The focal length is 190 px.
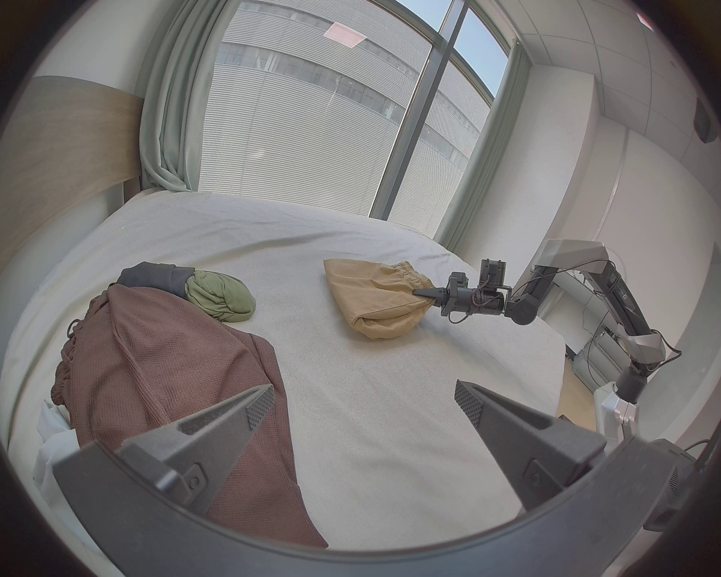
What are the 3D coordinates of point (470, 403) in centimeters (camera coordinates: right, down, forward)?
(5.0, 5.2, 7.3)

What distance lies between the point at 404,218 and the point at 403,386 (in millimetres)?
1581

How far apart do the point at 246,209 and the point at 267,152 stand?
0.522 m

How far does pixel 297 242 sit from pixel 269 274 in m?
0.214

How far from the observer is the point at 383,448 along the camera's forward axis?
20.1 centimetres

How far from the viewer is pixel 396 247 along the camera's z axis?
3.072 feet

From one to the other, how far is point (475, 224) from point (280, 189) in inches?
75.08

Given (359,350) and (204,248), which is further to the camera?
(204,248)

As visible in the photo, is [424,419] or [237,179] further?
[237,179]

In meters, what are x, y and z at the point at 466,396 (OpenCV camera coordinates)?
(0.050, 0.051, 0.077)

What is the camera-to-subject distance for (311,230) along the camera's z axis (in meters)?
0.752

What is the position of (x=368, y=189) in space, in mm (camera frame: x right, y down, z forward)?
(66, -778, 1434)

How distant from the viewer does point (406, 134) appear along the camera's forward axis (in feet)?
3.956

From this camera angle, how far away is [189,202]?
2.041ft

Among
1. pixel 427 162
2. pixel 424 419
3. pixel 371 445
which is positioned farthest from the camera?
pixel 427 162

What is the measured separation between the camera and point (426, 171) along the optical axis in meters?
1.444

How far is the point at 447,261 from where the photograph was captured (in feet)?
3.536

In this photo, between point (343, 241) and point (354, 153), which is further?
point (354, 153)

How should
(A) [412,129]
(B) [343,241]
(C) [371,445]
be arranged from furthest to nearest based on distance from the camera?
1. (A) [412,129]
2. (B) [343,241]
3. (C) [371,445]

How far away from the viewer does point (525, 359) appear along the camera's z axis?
0.464m

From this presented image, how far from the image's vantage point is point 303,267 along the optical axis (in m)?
0.490

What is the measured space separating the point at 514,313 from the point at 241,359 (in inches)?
19.46

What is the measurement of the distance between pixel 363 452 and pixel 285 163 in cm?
138.0
